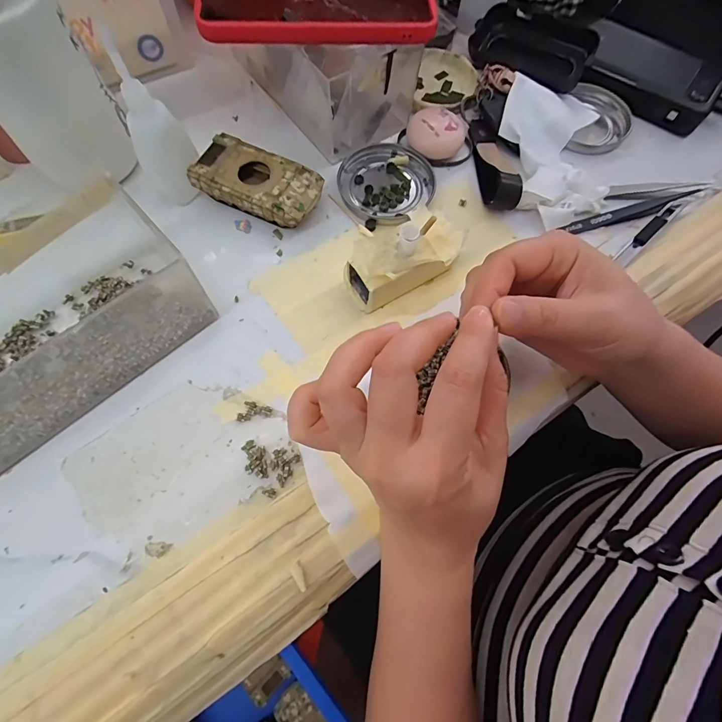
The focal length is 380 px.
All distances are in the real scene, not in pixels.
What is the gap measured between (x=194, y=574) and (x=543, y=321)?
0.745 ft

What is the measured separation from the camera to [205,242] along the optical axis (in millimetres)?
290

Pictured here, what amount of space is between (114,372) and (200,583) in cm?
13.7

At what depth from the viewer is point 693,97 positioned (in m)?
0.333

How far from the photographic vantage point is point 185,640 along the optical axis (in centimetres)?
19.8

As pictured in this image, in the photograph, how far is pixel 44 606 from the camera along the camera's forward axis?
20.7 cm

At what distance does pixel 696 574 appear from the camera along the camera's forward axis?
16.8 centimetres

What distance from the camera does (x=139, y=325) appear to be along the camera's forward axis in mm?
257

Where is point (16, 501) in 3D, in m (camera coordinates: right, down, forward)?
(-0.206, 0.084, 0.225)

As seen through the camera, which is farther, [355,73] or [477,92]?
[477,92]

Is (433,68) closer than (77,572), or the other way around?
(77,572)

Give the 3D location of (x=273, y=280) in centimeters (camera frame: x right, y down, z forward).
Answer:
(-6.5, -6.0, 28.2)

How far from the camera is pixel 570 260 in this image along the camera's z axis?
0.196m

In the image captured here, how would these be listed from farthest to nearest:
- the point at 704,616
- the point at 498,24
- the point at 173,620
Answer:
the point at 498,24
the point at 173,620
the point at 704,616

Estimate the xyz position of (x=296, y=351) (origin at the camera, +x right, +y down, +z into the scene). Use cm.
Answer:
(-4.5, -0.7, 26.4)

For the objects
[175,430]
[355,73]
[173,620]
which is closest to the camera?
[173,620]

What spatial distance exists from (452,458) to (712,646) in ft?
0.416

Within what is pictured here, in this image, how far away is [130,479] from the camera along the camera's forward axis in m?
0.231

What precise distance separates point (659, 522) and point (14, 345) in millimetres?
404

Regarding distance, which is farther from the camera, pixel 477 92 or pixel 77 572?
pixel 477 92

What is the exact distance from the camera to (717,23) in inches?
15.52

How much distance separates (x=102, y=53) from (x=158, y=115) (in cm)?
13.8

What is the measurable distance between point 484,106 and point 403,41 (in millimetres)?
102
